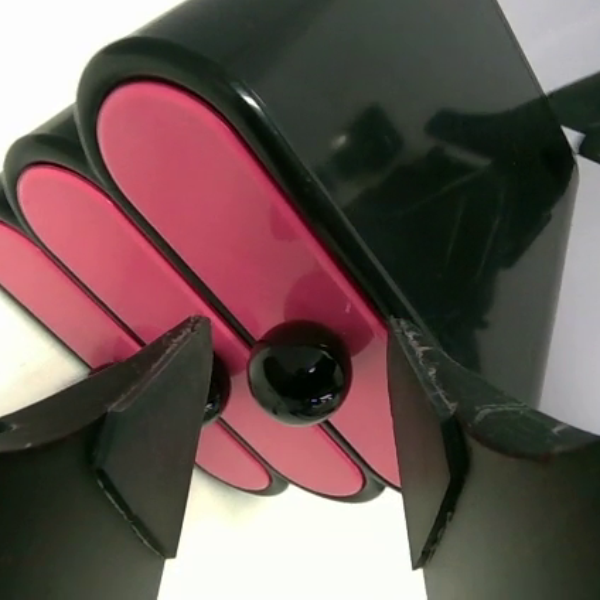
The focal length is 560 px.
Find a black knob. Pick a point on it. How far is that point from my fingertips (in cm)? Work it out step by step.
Where the fingertips would meet: pixel (297, 328), depth ≈ 14.9 cm
Black knob: pixel (297, 370), depth ≈ 15.5 cm
Forward = object depth − fingertip depth = 15.5 − 14.9 = 0.6 cm
Right of the fingertips ≈ 0.0 cm
Down from the fingertips ≈ 1.2 cm
Straight-line distance = √(forward² + right² + down²) = √(0.6² + 0.0² + 1.2²) = 1.3 cm
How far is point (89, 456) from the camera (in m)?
0.07
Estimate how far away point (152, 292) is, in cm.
19.3
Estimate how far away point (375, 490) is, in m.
0.22
